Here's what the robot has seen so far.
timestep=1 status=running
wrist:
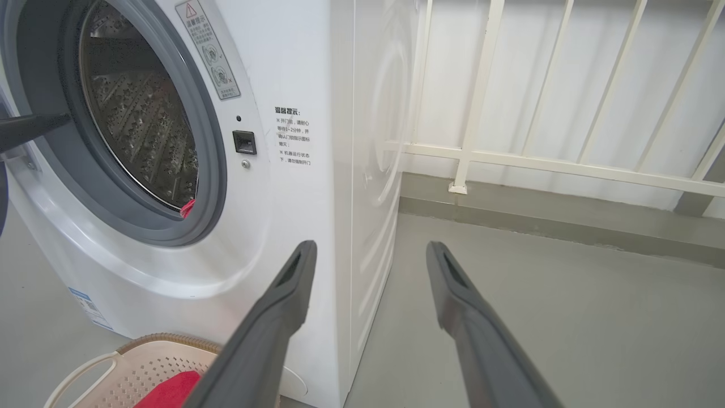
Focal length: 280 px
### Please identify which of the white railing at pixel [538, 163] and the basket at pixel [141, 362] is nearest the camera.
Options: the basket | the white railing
the basket

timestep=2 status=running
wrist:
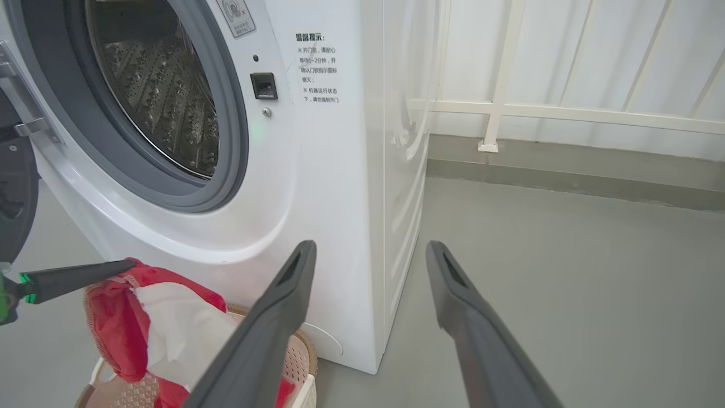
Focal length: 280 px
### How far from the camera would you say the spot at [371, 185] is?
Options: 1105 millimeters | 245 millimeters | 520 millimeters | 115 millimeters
245 millimeters

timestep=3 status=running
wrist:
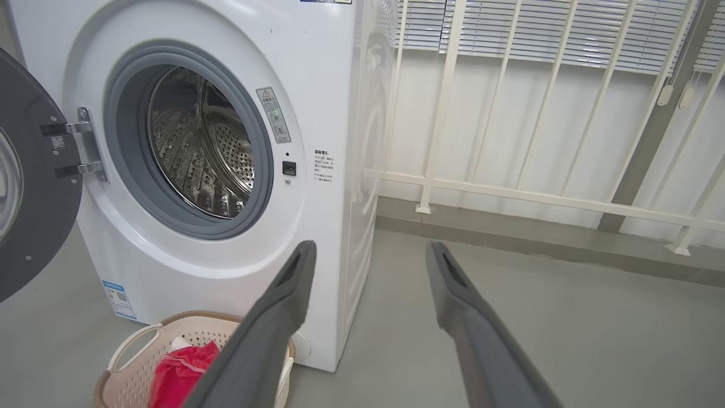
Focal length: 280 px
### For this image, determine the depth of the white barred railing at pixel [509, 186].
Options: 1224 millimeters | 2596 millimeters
1224 millimeters

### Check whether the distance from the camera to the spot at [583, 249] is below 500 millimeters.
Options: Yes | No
No

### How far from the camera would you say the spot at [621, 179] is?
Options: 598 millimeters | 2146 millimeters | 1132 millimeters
1132 millimeters

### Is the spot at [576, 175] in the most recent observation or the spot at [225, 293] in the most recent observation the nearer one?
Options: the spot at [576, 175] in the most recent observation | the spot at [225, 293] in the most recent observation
the spot at [225, 293] in the most recent observation

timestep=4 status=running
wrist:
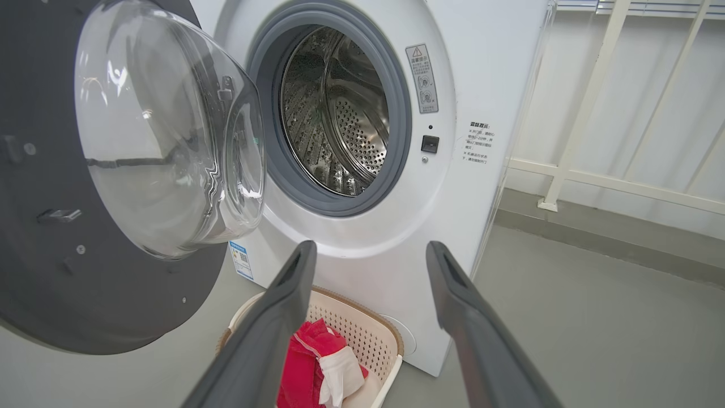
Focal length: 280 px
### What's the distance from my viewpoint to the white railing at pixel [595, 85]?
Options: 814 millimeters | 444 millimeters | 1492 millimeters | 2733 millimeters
814 millimeters

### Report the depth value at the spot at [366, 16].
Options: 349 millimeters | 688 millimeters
349 millimeters

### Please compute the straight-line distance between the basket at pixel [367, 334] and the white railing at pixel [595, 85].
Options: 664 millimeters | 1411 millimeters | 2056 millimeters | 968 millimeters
968 millimeters

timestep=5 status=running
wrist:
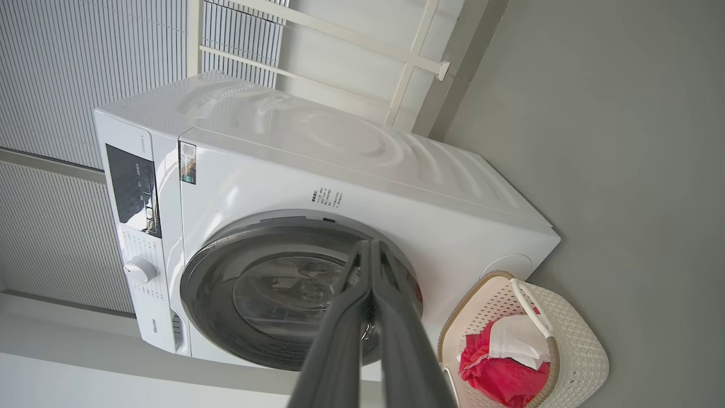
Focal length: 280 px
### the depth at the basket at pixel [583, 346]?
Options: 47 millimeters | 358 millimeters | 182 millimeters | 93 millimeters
358 millimeters

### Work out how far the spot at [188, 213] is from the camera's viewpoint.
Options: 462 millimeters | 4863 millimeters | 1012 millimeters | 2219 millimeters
462 millimeters

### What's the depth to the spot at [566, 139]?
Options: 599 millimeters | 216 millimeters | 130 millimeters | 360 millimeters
599 millimeters

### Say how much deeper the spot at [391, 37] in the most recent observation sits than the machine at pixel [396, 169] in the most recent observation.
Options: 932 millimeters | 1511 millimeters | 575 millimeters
575 millimeters

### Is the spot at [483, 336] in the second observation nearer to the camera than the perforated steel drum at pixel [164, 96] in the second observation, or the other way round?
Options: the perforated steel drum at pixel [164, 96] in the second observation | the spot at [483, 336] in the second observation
the spot at [483, 336] in the second observation

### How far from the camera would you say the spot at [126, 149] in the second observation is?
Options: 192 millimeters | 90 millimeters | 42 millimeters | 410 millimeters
410 millimeters

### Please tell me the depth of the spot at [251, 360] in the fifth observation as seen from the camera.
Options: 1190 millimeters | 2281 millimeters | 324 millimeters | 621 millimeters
621 millimeters

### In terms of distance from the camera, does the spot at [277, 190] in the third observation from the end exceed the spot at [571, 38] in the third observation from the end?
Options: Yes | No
No

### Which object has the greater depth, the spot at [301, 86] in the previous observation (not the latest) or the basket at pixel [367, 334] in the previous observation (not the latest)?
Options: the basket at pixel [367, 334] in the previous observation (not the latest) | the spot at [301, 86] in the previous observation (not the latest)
the spot at [301, 86] in the previous observation (not the latest)

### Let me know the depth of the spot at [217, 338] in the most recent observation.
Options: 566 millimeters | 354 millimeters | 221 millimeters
566 millimeters

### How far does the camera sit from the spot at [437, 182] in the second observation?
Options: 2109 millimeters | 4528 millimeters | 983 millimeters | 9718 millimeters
983 millimeters

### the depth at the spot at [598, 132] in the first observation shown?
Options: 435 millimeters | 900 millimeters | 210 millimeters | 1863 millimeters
900 millimeters

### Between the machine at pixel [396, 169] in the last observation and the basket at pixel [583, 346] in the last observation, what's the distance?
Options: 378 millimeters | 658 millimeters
378 millimeters

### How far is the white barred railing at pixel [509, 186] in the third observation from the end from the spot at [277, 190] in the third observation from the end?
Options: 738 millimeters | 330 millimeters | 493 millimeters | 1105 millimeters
1105 millimeters

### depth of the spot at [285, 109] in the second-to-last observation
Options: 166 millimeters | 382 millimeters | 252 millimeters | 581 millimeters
581 millimeters

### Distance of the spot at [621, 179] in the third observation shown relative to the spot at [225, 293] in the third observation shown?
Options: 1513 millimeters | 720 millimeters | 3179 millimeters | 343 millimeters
1513 millimeters

